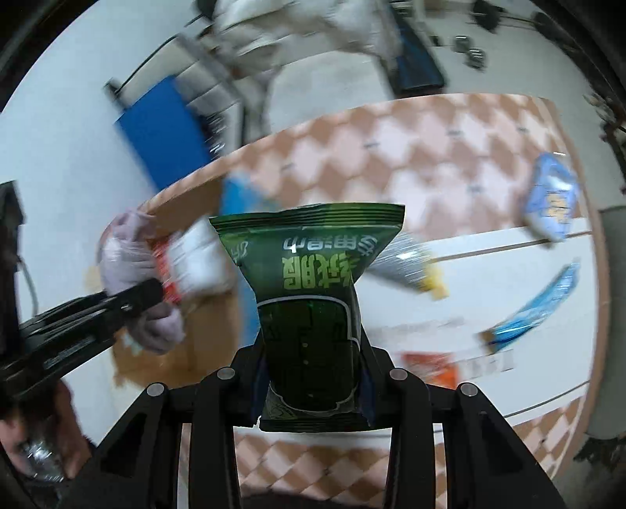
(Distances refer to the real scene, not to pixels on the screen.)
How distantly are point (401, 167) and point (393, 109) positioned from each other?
0.287 feet

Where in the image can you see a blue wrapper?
(532,309)

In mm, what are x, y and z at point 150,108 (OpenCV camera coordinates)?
(-573, -561, 577)

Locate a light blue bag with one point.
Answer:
(552, 199)

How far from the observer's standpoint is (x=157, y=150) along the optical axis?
686mm

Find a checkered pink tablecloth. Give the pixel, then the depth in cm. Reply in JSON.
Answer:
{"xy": [430, 156], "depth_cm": 23.4}

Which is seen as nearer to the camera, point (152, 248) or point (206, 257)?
point (206, 257)

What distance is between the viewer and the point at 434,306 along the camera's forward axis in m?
0.229

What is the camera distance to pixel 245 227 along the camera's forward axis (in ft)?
0.286

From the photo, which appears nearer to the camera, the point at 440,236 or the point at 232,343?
the point at 440,236

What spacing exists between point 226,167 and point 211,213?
99 mm

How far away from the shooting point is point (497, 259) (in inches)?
8.01

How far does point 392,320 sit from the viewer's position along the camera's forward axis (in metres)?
0.246

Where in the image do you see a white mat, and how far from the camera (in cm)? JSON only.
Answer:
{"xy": [489, 372], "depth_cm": 19.7}

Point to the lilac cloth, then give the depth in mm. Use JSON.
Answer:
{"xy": [129, 258], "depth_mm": 136}

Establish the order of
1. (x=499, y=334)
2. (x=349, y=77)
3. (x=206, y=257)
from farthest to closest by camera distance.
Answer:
1. (x=349, y=77)
2. (x=206, y=257)
3. (x=499, y=334)

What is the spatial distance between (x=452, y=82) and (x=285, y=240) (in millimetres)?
1385

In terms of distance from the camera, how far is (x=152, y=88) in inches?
20.93

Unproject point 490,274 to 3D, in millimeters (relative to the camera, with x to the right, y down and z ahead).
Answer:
(193, 10, 206)

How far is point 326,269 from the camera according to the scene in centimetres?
8.2

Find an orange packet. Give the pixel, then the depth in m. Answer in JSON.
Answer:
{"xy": [430, 368], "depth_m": 0.225}

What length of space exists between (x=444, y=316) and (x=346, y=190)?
181mm

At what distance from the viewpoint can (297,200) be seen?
293 mm
